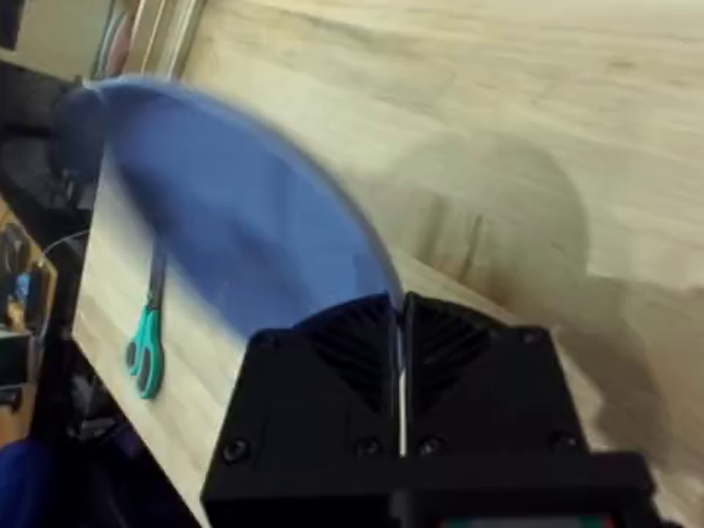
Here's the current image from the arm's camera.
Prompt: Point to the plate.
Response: (225, 206)

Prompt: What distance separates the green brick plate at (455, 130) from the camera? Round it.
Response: not in the image

